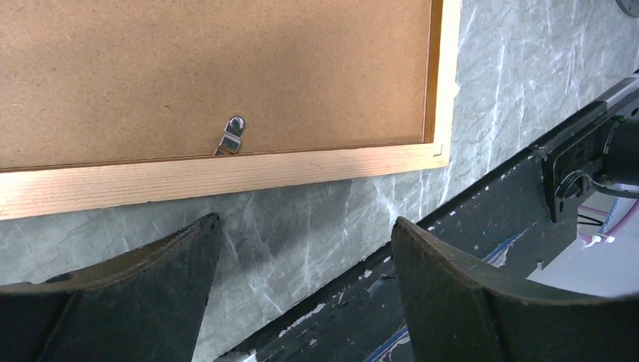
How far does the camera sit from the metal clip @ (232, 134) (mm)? 137 mm
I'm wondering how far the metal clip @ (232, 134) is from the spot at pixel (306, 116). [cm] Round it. 4 cm
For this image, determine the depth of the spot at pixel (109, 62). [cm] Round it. 11 cm
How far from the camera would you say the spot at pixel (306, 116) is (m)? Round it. 0.15 m
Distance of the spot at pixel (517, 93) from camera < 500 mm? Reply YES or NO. YES
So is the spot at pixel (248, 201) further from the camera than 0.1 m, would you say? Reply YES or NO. YES
